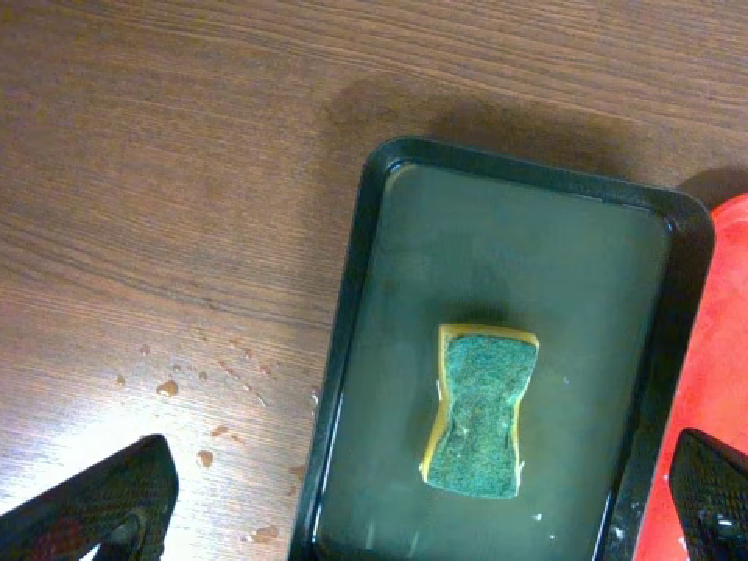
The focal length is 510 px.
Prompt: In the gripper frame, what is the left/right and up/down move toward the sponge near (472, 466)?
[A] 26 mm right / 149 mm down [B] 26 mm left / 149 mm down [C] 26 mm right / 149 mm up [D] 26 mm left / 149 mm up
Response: [A]

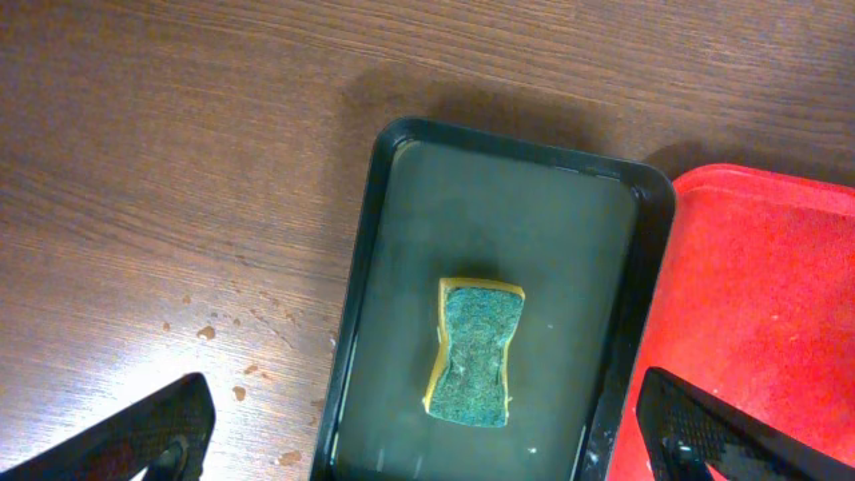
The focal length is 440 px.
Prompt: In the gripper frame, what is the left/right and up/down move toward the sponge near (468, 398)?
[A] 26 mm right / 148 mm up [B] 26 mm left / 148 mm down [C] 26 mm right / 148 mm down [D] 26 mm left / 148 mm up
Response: [C]

